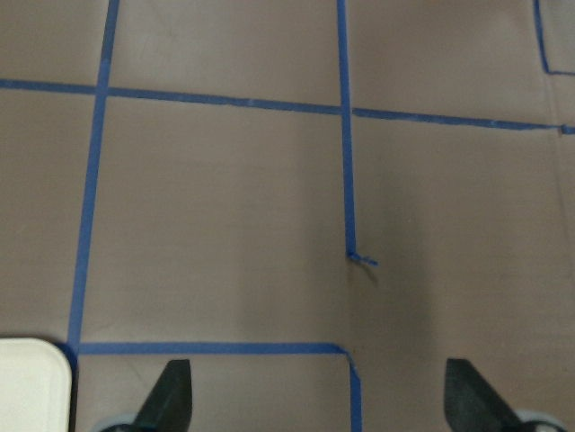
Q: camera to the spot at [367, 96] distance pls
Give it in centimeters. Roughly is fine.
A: 41
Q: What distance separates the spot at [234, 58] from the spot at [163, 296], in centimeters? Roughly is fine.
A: 23
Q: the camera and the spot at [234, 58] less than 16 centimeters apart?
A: No
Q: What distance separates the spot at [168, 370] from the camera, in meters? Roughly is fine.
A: 0.13
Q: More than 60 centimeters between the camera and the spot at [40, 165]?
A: No
